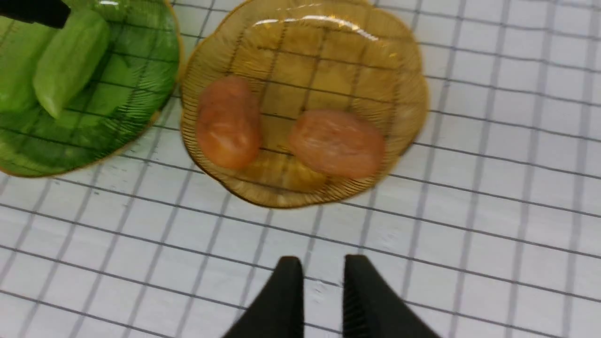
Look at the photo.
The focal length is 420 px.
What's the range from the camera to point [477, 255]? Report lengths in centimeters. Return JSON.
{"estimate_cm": 40.7}

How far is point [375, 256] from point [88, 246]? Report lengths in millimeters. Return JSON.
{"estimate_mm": 285}

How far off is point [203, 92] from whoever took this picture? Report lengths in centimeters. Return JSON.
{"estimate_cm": 41.5}

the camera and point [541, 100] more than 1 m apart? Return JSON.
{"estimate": false}

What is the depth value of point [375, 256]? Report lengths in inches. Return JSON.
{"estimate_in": 16.1}

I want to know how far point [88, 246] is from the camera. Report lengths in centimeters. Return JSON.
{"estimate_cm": 42.7}

